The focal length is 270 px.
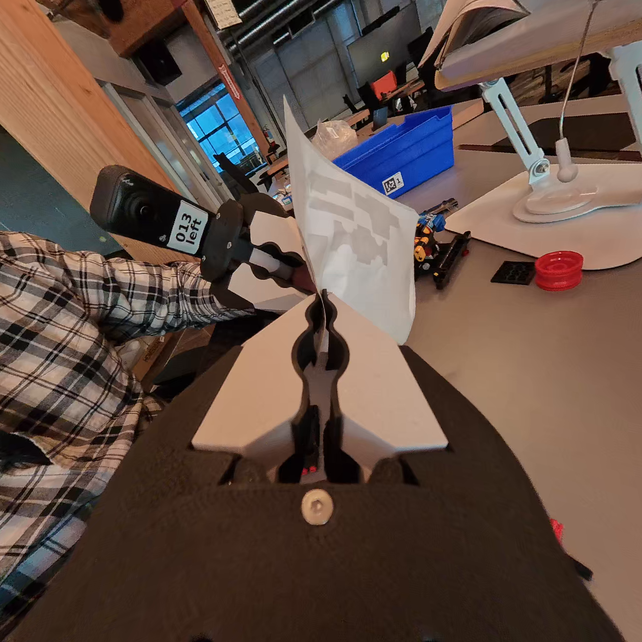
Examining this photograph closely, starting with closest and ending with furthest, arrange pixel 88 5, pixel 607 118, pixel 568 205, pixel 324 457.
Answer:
pixel 324 457 < pixel 568 205 < pixel 607 118 < pixel 88 5

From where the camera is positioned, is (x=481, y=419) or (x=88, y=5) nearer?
(x=481, y=419)

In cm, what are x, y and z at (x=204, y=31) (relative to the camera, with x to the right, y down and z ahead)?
(-155.6, -388.0, 360.7)

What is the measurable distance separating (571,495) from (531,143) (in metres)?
0.389

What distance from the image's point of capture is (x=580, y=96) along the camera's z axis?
2.037 m

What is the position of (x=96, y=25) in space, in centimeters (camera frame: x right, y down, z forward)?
(-284.0, -374.2, 341.2)

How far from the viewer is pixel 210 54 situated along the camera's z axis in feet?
12.450

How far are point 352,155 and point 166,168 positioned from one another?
4360mm

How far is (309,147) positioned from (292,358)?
9.6cm

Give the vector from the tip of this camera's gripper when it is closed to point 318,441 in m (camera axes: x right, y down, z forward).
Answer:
(-0.003, 0.118, 0.078)

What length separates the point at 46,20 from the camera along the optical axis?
59.4cm

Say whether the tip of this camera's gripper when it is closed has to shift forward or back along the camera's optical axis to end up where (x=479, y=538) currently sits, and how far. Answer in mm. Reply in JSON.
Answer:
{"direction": "back", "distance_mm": 107}

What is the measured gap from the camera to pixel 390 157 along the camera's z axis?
52.3 centimetres

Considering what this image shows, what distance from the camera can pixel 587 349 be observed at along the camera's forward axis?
18.6 centimetres

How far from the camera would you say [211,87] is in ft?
15.998

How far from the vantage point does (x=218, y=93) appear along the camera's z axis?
4976 millimetres

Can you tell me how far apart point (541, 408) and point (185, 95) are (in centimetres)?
659.5

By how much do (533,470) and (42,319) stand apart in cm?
46.2

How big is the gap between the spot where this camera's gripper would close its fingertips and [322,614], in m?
0.127

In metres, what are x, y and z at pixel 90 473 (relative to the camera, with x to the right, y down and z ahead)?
(-0.226, 0.150, 0.264)

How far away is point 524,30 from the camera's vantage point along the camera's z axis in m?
0.194

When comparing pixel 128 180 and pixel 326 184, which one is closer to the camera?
pixel 326 184

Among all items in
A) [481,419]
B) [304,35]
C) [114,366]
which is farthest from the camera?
[304,35]

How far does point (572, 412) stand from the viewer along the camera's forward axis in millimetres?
163

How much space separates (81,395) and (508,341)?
1.401 ft

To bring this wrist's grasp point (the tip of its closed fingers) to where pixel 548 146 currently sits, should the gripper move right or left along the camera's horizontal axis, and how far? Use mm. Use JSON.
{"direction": "right", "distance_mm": 359}

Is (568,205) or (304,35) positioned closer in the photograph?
(568,205)
